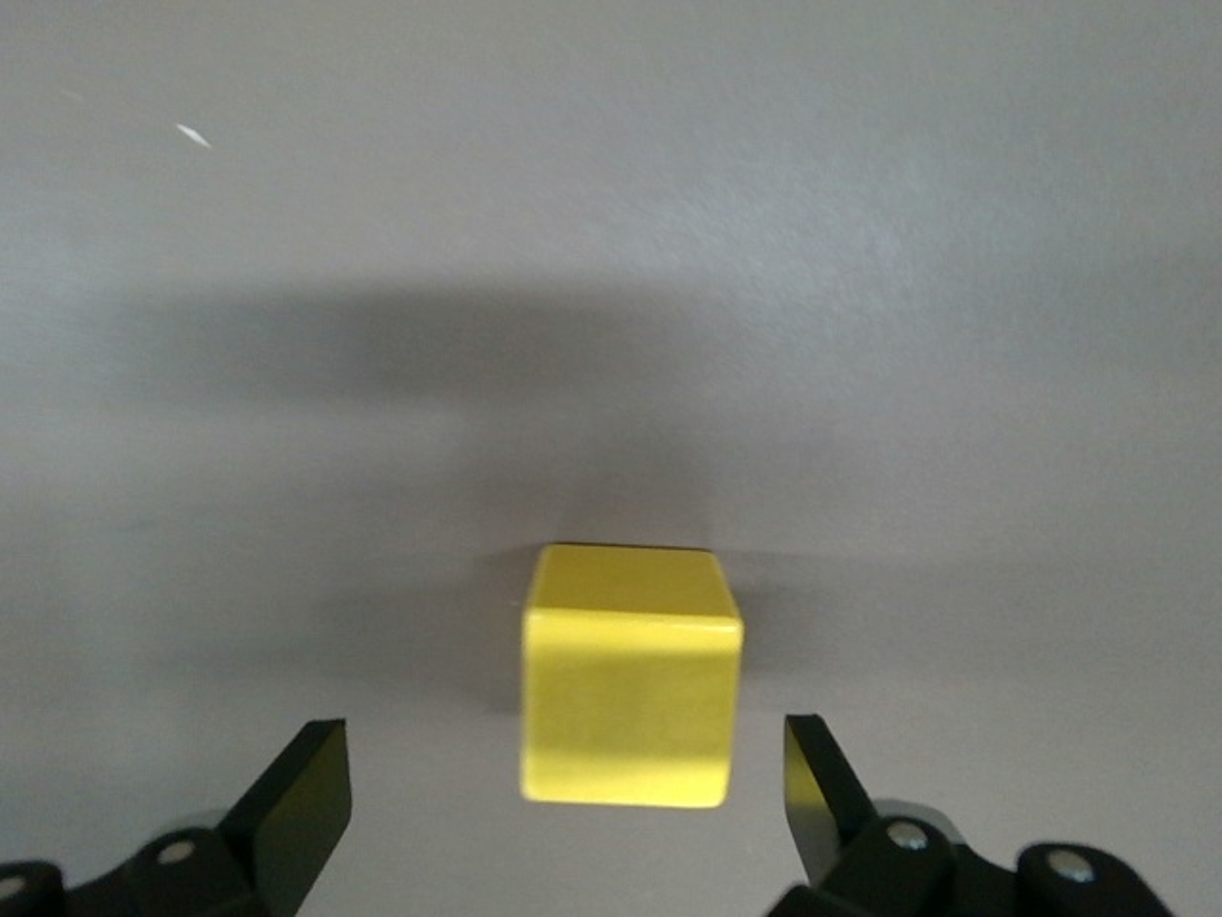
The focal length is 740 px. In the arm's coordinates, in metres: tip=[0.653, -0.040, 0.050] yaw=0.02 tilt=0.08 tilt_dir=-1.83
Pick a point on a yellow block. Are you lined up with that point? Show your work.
Yellow block: at (632, 675)
Where the gripper would land: (569, 714)
Error right in the image ≈ 0.015 m
Error up in the image ≈ 0.010 m
Image right, in the arm's axes = (cos(yaw), sin(yaw)) = (cos(0.02), sin(0.02)) = (1.000, 0.020)
Image up, in the arm's axes = (-sin(yaw), cos(yaw)) = (-0.020, 1.000)
Move = error right · image right + error up · image up = 0.015 · (1.000, 0.020) + 0.010 · (-0.020, 1.000) = (0.015, 0.010) m
New position = tip + move = (0.653, -0.040) + (0.015, 0.010) = (0.668, -0.030) m
Distance to move = √(0.015² + 0.010²) = 0.018 m
Lined up (within 0.02 m)? 0.018 < 0.02, so yes
